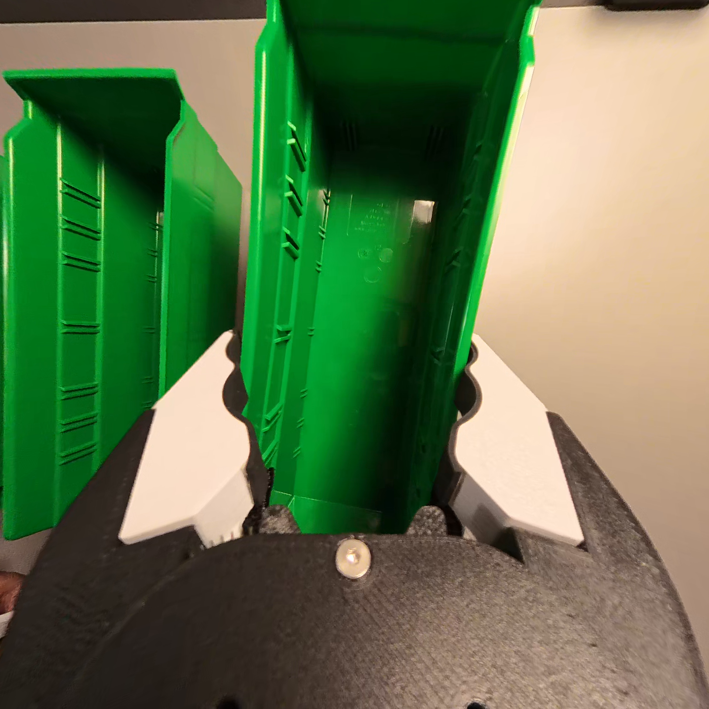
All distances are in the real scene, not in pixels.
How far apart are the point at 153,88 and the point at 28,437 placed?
0.737ft

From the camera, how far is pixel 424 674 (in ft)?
0.129

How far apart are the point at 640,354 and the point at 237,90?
0.398 metres

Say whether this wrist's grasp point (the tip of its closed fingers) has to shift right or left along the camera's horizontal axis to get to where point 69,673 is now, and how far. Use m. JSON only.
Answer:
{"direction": "left", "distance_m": 0.038}

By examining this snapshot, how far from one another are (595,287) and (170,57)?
40.8 centimetres

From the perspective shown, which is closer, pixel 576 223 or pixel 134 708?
pixel 134 708

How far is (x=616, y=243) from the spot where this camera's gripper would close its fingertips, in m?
0.232

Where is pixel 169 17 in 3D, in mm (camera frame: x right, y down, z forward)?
(-161, -292, 258)

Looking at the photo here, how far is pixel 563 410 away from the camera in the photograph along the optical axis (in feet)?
0.799

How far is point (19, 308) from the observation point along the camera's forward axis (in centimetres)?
18.0

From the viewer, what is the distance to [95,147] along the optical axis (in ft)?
0.703

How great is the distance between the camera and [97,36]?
10.46 inches

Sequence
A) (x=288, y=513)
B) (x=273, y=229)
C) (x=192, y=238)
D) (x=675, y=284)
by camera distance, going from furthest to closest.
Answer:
(x=675, y=284), (x=192, y=238), (x=273, y=229), (x=288, y=513)

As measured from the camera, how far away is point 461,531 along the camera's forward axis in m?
0.072

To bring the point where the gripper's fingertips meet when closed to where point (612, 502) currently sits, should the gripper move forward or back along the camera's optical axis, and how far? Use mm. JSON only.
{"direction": "back", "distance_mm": 89}

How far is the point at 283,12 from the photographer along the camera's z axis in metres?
0.114

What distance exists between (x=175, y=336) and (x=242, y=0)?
0.298 metres

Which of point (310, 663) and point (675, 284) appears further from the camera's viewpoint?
point (675, 284)

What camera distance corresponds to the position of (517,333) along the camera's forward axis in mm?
244

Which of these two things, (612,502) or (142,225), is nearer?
(612,502)

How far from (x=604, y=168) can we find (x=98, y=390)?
42.7cm

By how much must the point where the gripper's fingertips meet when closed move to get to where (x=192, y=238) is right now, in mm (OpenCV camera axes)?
(-101, -58, 34)

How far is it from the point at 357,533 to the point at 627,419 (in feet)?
0.756

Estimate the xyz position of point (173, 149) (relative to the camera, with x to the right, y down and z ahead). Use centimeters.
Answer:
(-9.9, -11.2, 16.2)

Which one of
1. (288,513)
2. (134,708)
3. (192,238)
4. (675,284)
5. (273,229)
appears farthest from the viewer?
(675,284)

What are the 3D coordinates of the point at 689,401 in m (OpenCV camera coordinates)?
(0.262, 0.037, 0.233)

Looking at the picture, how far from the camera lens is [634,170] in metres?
0.227
